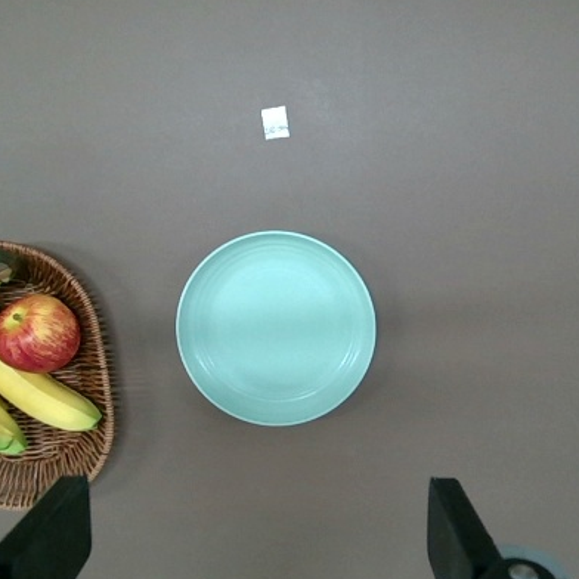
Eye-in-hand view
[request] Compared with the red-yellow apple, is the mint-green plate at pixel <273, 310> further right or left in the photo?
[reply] right
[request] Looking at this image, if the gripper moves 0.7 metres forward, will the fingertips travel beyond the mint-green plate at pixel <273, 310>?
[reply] yes
